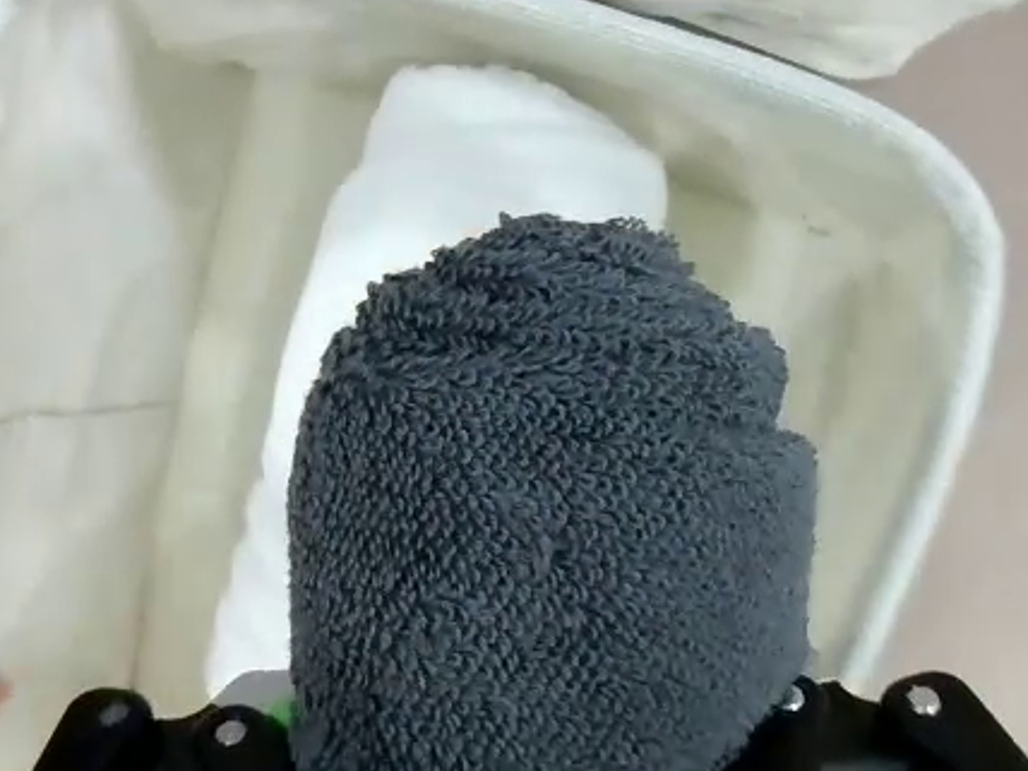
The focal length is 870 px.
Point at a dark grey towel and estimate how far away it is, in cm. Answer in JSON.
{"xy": [551, 495], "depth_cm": 9.3}
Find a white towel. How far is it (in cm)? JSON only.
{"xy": [471, 147], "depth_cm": 21.5}
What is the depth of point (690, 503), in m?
0.10
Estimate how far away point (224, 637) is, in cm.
24.9
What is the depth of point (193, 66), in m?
0.23
